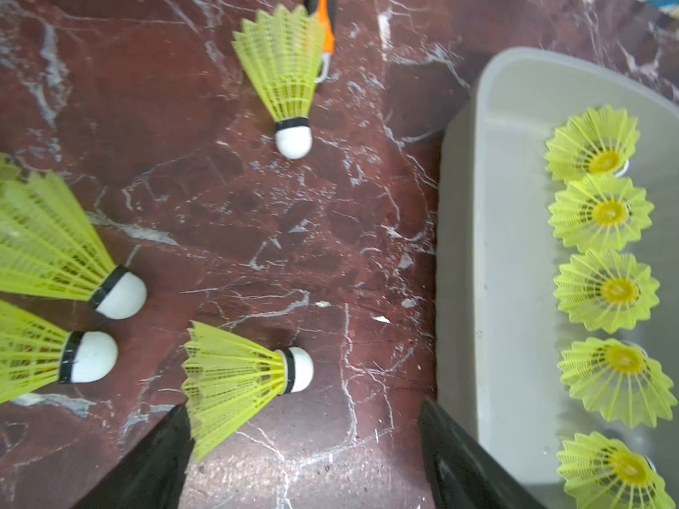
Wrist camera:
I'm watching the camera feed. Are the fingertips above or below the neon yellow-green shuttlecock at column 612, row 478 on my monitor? Above.
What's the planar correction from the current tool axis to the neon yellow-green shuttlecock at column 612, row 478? Right by 25.4 cm; down by 17.3 cm.
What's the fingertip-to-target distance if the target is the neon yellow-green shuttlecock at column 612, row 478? 31.5 cm.
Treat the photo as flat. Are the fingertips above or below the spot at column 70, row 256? Below.
